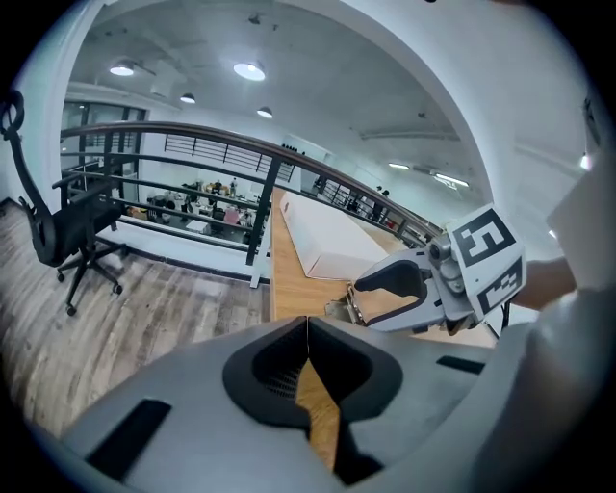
From where the camera sits, does the table at pixel 290,289 lie nearer than the white board at pixel 332,240? Write 1 for yes and 0 for no. -> 1
Which object lies further away from the lens, the spot at 311,227 or the clip at pixel 338,309? -> the spot at 311,227
Of the spot at 327,301 and the spot at 306,381, is the latter farther from the camera? Write 1 for yes and 0 for no. -> 0
How far is the spot at 232,158 from me, looking through this camera? -> about 5017 millimetres
